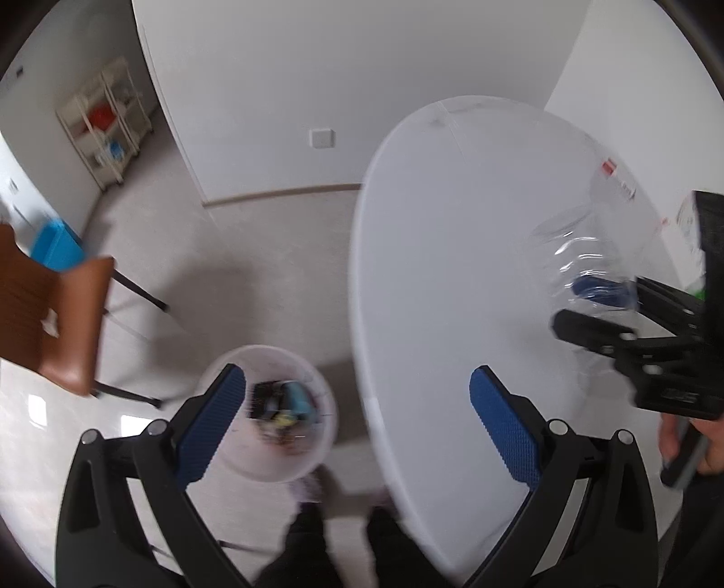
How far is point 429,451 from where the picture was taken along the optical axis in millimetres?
221

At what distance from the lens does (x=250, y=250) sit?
1.16 m

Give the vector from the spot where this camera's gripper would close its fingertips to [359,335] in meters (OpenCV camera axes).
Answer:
(0.001, 0.003, 0.135)

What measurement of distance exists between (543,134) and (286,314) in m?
1.05

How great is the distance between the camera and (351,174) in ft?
4.14

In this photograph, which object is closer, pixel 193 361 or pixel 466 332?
pixel 466 332

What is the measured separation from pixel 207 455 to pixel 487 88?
4.311 ft

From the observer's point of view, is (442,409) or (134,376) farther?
(134,376)

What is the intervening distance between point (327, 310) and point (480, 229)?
2.640 ft

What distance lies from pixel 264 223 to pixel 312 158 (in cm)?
37.6

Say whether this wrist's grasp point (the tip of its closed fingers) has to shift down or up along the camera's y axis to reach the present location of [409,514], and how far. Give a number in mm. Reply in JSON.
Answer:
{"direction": "down", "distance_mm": 167}

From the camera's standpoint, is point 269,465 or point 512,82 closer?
point 269,465

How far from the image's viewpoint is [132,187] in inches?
51.80

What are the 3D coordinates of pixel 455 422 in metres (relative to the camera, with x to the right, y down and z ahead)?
(0.092, 0.119, 0.233)

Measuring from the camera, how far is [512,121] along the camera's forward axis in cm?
49.2

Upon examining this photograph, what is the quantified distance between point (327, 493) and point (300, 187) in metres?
1.33

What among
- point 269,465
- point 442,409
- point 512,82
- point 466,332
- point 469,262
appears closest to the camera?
point 442,409

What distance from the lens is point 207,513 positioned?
70.1 cm

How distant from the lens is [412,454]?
0.22 meters

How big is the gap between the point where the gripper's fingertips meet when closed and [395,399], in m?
0.13

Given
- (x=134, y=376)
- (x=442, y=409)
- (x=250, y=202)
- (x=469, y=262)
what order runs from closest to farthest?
(x=442, y=409) < (x=469, y=262) < (x=134, y=376) < (x=250, y=202)

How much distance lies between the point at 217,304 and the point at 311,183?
0.72 m

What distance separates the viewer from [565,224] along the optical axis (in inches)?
14.14

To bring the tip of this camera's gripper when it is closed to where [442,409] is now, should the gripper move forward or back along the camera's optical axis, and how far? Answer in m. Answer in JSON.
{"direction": "forward", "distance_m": 0.108}

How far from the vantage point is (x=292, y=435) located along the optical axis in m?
0.57

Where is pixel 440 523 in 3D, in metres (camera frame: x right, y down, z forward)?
(0.078, 0.216, 0.189)

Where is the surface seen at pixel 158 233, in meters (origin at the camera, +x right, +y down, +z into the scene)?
(-1.060, -0.334, 1.172)
